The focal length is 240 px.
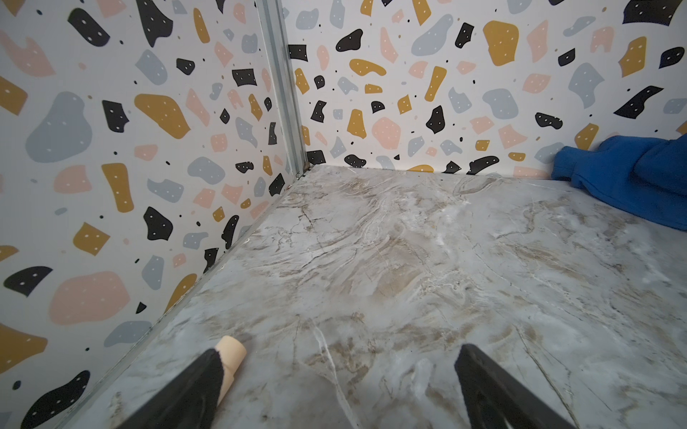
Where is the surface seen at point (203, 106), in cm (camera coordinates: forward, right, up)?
(34.1, -19.2, 15.8)

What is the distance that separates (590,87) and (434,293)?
0.39 m

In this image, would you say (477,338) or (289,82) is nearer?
(477,338)

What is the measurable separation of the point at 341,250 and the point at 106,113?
28.4 centimetres

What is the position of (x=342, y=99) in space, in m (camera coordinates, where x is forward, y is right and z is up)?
(0.472, 0.007, 0.233)

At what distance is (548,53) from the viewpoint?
348 millimetres

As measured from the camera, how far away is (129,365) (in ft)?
0.72

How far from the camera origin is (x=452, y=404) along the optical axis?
0.17 meters

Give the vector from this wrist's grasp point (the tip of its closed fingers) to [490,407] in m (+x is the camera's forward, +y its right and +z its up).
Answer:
(-0.019, 0.048, -0.002)

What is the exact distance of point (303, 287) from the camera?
26.9 centimetres

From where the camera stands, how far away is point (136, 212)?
0.28 m

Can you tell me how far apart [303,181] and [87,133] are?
295mm

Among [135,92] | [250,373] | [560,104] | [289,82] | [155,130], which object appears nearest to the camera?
[250,373]

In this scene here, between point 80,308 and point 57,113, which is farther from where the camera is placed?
point 80,308

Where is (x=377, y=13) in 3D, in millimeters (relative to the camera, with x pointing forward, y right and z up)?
(384, 62, 319)

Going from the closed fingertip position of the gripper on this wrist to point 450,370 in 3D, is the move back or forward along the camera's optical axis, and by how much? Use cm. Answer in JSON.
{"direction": "forward", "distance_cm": 9.5}

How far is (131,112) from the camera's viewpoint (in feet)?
0.86

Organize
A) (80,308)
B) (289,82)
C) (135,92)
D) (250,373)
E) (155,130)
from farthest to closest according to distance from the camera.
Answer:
(289,82) > (155,130) > (135,92) > (80,308) > (250,373)

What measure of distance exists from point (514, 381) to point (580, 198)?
1.354 ft

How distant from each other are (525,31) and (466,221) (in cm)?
27.1

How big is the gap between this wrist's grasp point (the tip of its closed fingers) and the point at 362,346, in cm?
12.8

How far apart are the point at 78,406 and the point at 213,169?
29.0 centimetres

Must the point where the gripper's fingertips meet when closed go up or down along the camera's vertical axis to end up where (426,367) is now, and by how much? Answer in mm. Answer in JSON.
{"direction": "down", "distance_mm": 56}

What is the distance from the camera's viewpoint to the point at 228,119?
382 millimetres

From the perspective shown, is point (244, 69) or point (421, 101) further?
point (421, 101)

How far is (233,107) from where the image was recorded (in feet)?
1.27

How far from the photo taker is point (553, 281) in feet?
0.80
